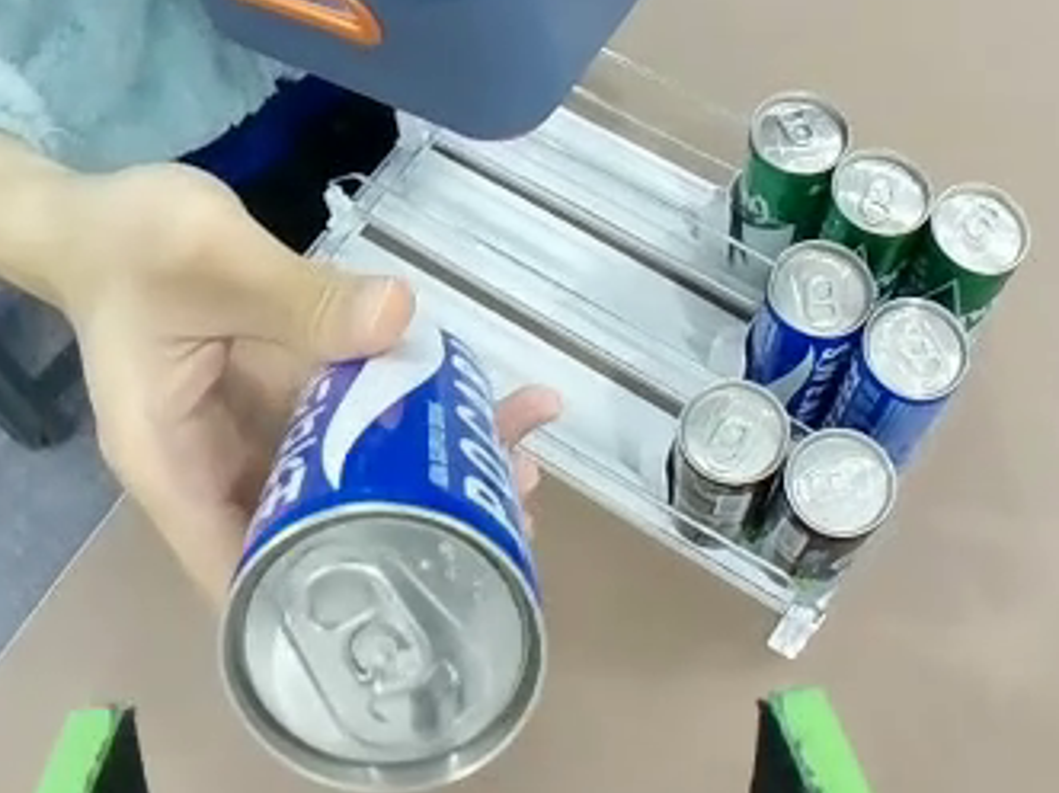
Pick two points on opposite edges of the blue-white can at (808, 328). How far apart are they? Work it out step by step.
Real size ~ 4.8 cm
Edge pixels: (762, 308), (854, 348)
Apparent size = sqrt((854 - 762)**2 + (348 - 308)**2) = 100 px
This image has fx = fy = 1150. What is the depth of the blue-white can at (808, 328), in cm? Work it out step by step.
Depth = focal length * real size / apparent size = 1150 * 4.8 / 100 = 55.2 cm
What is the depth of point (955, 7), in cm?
75.5
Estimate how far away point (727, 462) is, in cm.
51.2
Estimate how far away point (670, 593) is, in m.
0.61
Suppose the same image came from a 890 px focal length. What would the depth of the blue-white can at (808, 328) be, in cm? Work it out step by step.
Depth = focal length * real size / apparent size = 890 * 4.8 / 100 = 42.7 cm
